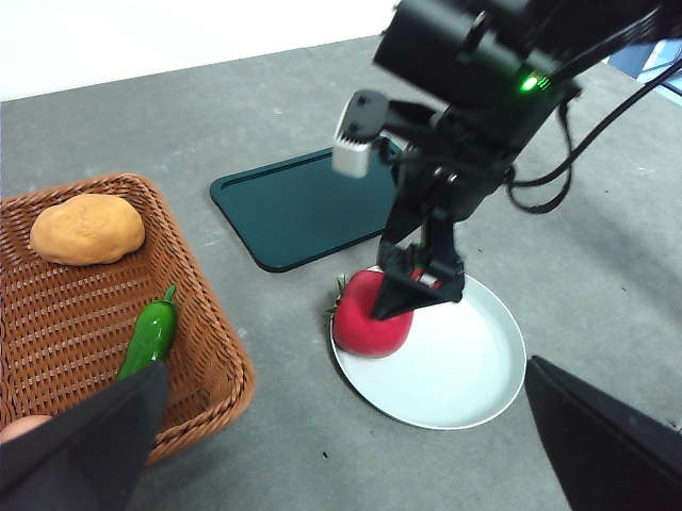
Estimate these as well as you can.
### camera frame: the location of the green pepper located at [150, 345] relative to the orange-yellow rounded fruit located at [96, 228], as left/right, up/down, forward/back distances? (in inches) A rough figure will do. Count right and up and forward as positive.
(3, -4, -2)

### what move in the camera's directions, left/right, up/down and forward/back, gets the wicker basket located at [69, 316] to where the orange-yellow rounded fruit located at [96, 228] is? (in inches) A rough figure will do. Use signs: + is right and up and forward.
(1, 3, 0)

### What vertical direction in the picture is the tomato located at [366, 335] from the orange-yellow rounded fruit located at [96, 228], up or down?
down

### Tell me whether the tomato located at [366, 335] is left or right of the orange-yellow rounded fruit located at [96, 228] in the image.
right

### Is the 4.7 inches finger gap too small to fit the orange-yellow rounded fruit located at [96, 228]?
no

